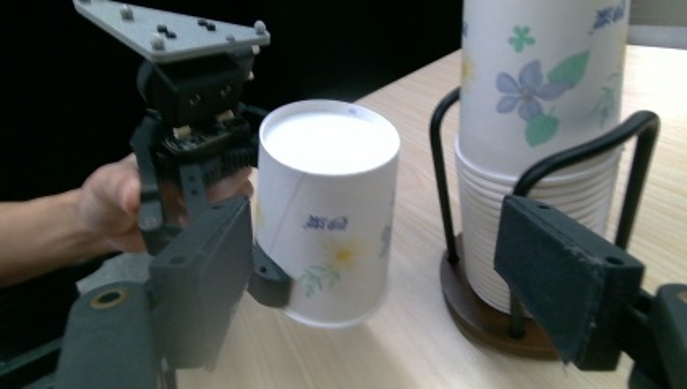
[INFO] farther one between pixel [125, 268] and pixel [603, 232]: pixel [125, 268]
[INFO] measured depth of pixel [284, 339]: 10 inches
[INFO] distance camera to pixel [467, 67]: 6 inches
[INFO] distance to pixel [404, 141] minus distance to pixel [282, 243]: 11 inches
